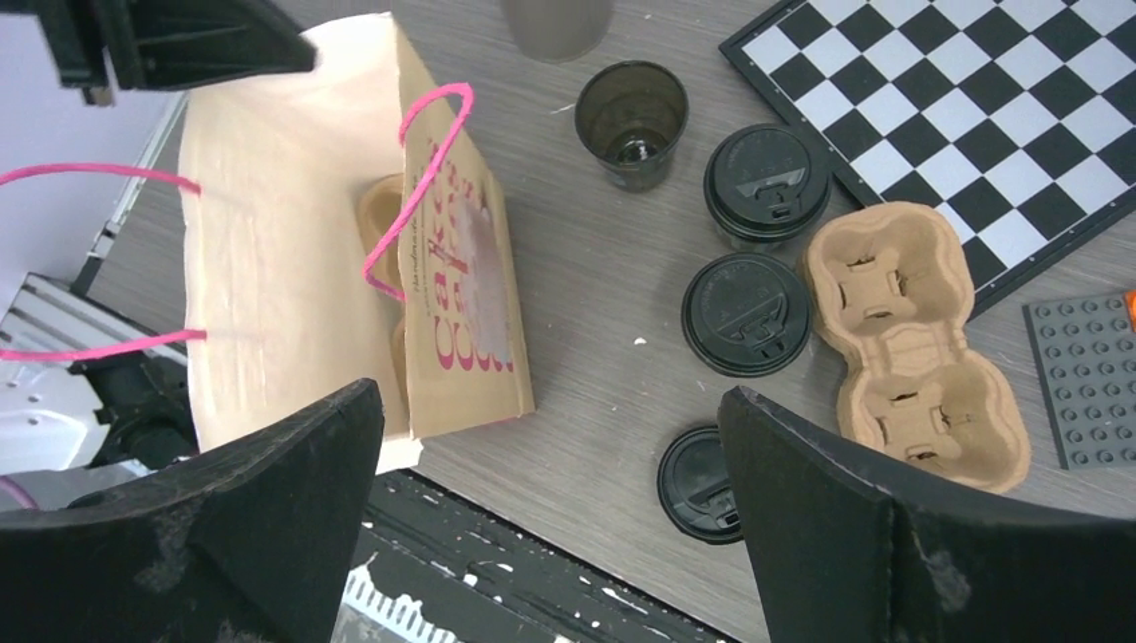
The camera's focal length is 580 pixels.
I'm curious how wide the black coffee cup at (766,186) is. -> Approx. 8.7 centimetres.
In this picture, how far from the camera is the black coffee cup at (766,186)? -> Approx. 41.6 centimetres.
